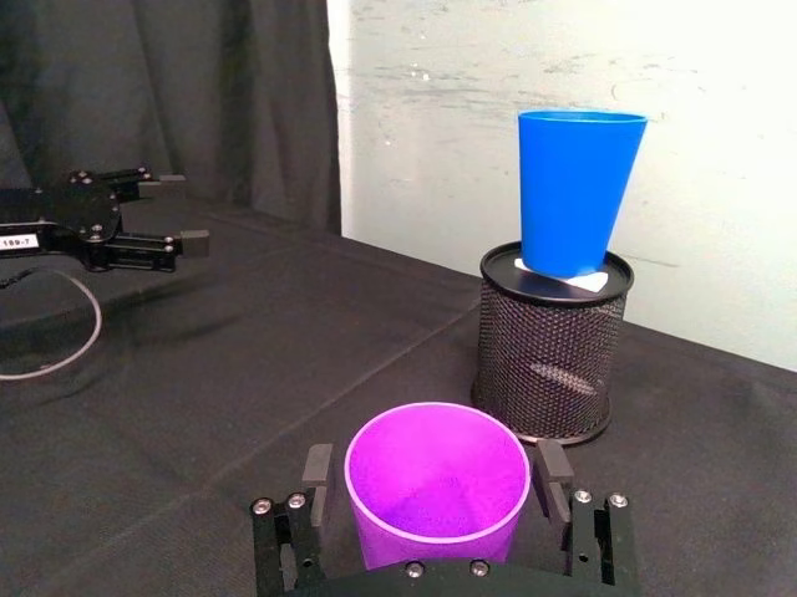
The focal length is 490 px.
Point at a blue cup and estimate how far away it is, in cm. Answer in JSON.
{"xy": [577, 154], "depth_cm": 23.0}
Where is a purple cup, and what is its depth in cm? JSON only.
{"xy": [438, 475], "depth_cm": 17.3}
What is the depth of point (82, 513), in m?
0.24
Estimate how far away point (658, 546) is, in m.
0.23
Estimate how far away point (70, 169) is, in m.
0.70
